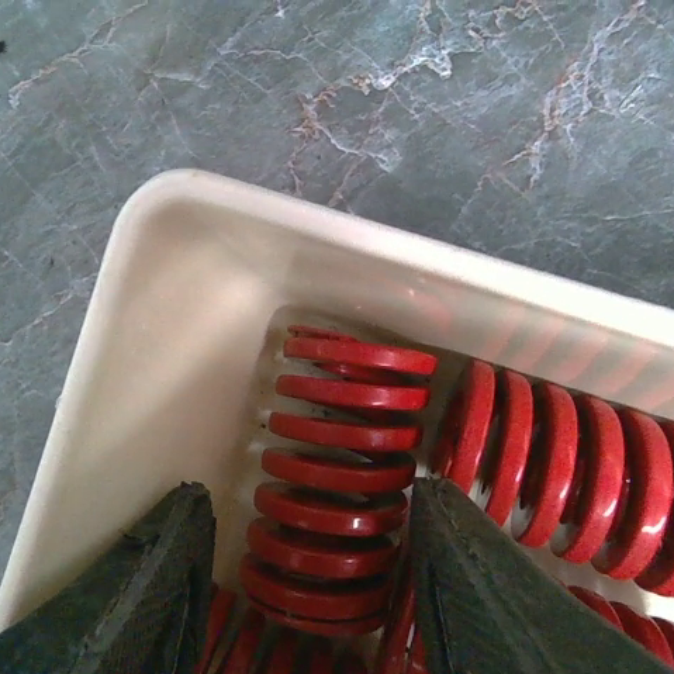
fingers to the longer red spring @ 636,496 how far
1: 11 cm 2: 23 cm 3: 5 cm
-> 3: 5 cm
